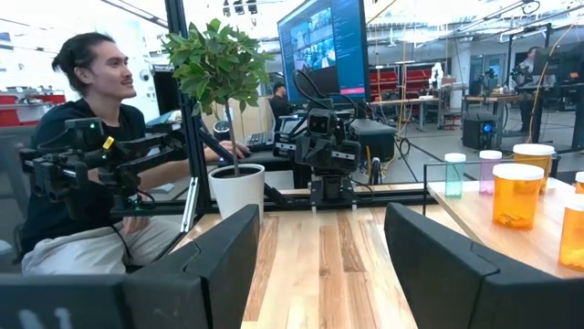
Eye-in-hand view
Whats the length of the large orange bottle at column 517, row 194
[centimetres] 7.3
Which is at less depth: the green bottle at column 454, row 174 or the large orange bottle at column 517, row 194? large orange bottle
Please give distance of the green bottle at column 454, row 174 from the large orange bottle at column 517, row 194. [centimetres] 11.5
